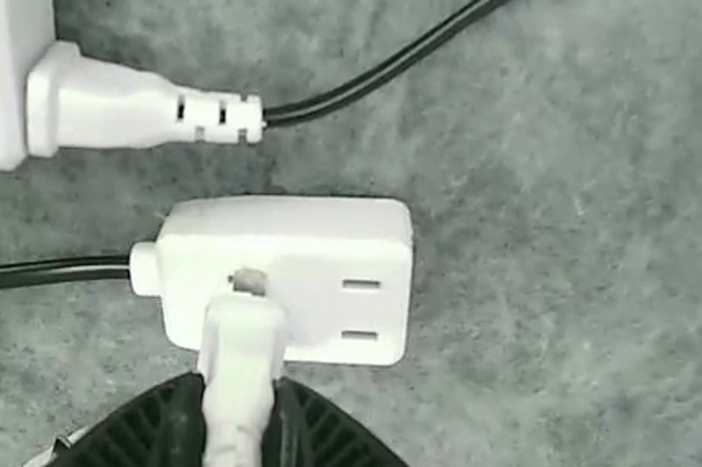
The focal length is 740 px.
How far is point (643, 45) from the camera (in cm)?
13.0
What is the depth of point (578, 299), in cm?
15.9
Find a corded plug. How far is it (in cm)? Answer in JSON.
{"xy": [113, 110], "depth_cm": 12.3}
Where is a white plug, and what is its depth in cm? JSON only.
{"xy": [238, 364], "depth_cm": 12.8}
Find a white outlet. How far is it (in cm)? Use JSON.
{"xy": [310, 274], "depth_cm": 13.9}
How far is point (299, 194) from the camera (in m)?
0.151
